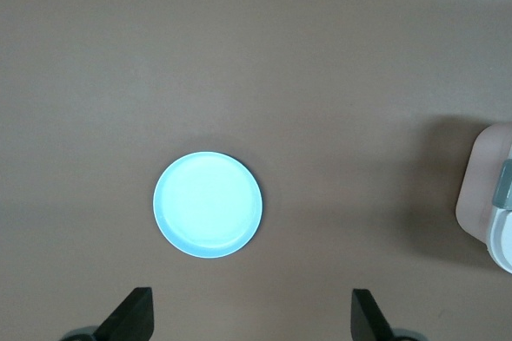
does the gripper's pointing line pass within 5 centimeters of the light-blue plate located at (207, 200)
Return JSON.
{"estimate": false}
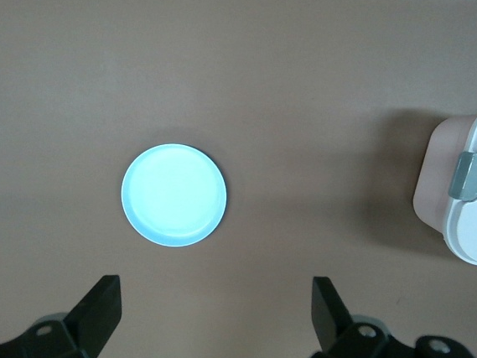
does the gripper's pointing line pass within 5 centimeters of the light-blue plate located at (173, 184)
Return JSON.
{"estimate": false}
